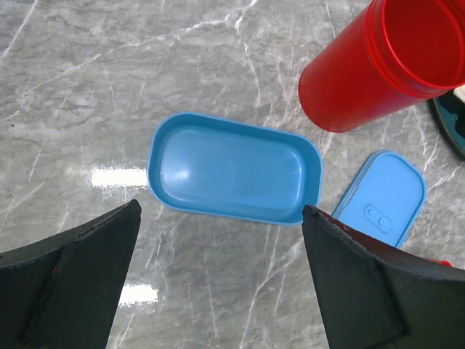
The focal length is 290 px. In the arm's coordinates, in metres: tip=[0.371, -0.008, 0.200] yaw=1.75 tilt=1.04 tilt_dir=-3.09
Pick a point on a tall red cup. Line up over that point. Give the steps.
Tall red cup: pixel (373, 81)
Going straight down, the gripper lands at: (194, 213)
Gap right in the image ~ 0.146 m
Gap up in the image ~ 0.118 m
Image right, in the arm's axes = (cos(yaw), sin(yaw)) = (cos(1.75), sin(1.75)) = (-0.178, 0.984)
Image up, in the arm's axes = (-sin(yaw), cos(yaw)) = (-0.984, -0.178)
Move = gap right * image right + gap up * image up = 0.146 * (-0.178, 0.984) + 0.118 * (-0.984, -0.178) = (-0.142, 0.123) m
Target = tip + move = (0.371, -0.008) + (-0.142, 0.123) = (0.229, 0.115) m
Length of the move = sqrt((-0.142)**2 + 0.123**2) = 0.188 m
Lined up already (within 0.02 m)? 0.188 >= 0.02, so no
